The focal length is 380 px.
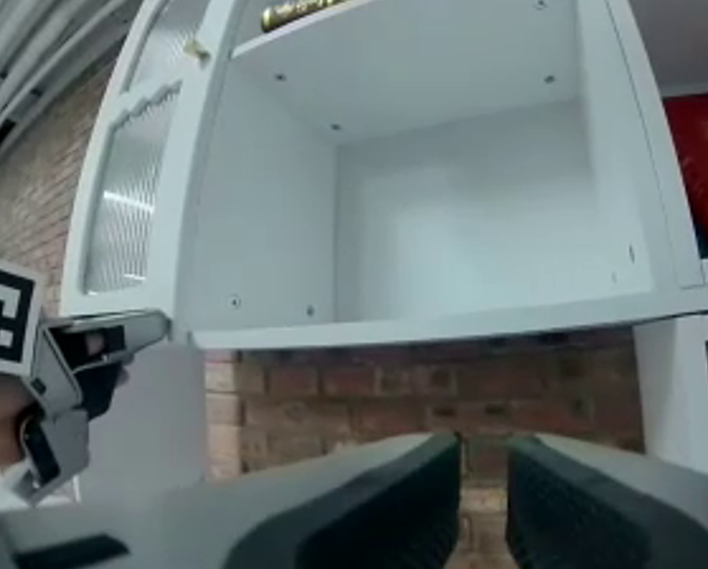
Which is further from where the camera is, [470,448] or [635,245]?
[470,448]

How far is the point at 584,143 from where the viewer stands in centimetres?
41.4

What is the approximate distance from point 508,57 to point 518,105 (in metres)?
0.103

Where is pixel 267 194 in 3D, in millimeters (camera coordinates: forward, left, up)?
(483, 108, 108)

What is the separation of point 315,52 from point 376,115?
0.472 ft

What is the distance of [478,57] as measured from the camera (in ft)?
1.262

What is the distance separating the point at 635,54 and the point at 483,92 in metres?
0.274

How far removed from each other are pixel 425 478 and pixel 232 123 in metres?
0.441

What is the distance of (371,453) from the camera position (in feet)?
0.331

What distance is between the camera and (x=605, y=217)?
344mm

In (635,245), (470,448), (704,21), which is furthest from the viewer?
(470,448)

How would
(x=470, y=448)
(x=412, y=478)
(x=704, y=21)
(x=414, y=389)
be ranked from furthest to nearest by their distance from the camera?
(x=414, y=389) > (x=470, y=448) > (x=704, y=21) > (x=412, y=478)

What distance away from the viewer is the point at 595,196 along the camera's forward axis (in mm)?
404

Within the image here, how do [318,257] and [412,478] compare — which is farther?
[318,257]

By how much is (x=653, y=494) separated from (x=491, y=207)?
46.3cm

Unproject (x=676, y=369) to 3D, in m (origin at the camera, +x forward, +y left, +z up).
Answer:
(0.178, -0.191, -0.058)

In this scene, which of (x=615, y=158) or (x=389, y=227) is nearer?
(x=615, y=158)

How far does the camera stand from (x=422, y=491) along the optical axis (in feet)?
0.309

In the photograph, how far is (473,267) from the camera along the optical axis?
483mm

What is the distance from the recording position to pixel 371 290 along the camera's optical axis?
560 mm

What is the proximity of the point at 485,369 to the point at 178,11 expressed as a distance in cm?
80.5

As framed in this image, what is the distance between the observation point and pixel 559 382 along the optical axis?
1.504 feet

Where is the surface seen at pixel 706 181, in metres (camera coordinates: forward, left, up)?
(0.213, -0.275, 0.082)
